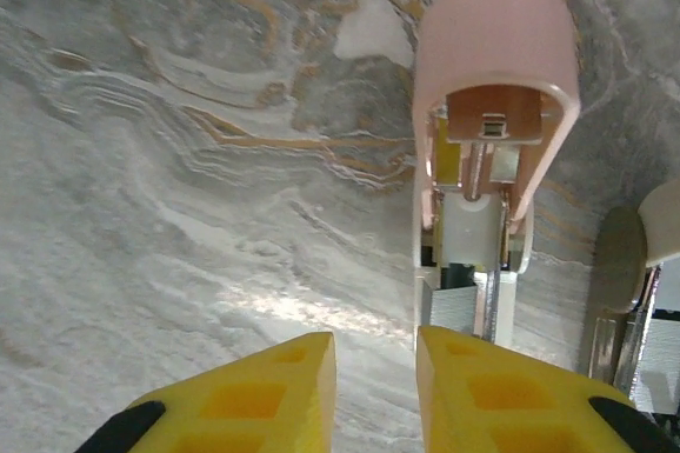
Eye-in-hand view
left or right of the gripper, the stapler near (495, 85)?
My answer: right.
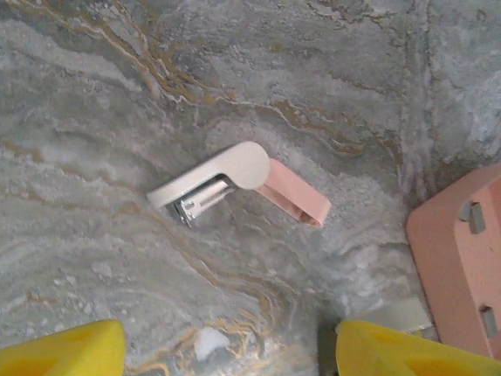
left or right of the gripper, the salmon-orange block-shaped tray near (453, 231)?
My answer: right.
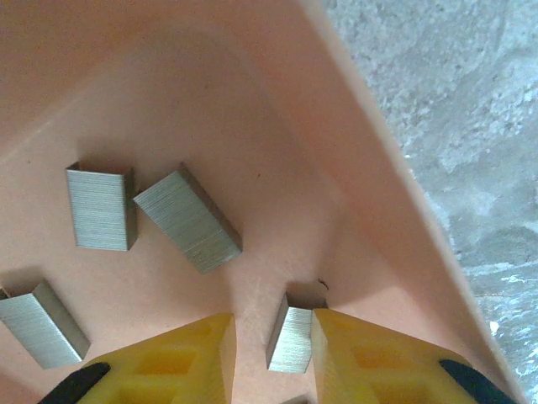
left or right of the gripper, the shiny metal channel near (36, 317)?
My answer: left.
